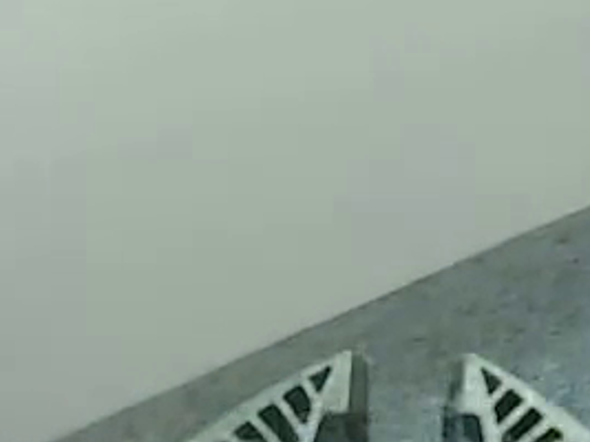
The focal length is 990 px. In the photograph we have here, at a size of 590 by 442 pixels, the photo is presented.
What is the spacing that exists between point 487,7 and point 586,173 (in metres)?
0.102

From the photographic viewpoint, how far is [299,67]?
46.2 cm

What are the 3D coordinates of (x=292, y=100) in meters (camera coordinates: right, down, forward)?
(-0.001, -0.056, 0.467)

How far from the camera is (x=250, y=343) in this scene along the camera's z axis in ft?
1.658

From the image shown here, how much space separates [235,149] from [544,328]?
0.165 m

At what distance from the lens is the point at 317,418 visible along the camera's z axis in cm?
11.8

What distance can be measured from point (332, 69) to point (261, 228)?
0.277 ft

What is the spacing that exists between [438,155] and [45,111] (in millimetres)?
182

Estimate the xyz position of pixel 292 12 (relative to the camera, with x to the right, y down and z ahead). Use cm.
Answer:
(-0.1, -9.5, 45.3)

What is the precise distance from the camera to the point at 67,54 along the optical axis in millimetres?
449

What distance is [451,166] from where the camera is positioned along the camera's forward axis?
1.596 feet

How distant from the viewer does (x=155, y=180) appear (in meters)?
0.472

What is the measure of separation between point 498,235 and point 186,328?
162 mm

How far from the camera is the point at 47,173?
466 millimetres

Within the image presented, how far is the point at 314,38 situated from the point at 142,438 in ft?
0.658

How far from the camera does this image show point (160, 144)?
0.467 m

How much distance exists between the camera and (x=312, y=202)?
48.5 centimetres

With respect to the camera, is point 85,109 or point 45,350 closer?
point 85,109

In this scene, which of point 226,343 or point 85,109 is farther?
point 226,343

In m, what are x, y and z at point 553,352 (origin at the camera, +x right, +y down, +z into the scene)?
(0.105, 0.054, 0.397)

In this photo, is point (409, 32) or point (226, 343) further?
point (226, 343)
